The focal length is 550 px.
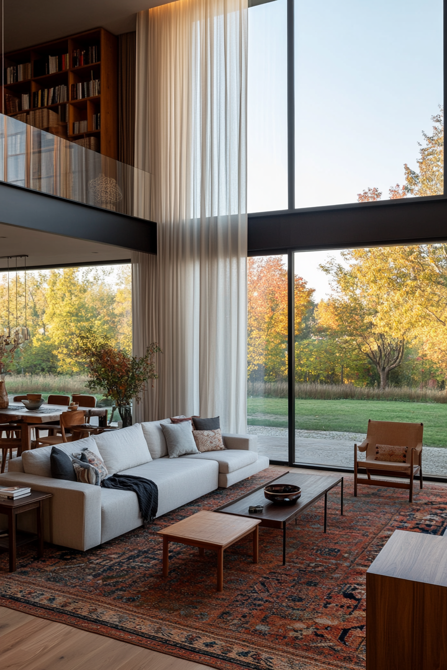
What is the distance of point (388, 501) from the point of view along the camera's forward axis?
570 cm

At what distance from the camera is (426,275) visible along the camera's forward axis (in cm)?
915

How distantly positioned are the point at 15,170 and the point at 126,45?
13.5 ft

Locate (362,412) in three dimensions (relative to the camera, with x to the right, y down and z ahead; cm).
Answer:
(247, 137, 980)

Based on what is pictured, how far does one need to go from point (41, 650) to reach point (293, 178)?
6062 millimetres

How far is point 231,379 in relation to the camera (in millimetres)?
7480

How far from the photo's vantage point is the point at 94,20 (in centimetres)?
825

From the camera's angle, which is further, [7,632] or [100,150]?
[100,150]

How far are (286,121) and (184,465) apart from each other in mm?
4749

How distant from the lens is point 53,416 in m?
6.69

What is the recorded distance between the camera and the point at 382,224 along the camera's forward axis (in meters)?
6.68

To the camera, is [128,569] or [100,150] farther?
[100,150]

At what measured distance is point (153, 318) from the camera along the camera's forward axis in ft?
26.5

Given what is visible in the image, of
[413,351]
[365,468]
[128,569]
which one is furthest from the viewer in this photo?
[413,351]

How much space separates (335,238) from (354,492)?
308 cm

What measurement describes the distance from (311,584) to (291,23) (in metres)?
6.89

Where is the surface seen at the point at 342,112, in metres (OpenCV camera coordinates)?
(1.68, -3.13, 7.75)

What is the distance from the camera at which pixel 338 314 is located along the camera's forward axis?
388 inches

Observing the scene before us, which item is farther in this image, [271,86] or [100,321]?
[100,321]

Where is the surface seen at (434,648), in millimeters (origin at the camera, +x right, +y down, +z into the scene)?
(802, 1193, 2100)

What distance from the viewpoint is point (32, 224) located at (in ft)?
19.3

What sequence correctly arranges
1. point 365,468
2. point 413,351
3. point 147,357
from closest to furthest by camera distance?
point 365,468 < point 147,357 < point 413,351

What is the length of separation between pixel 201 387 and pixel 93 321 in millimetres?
5849
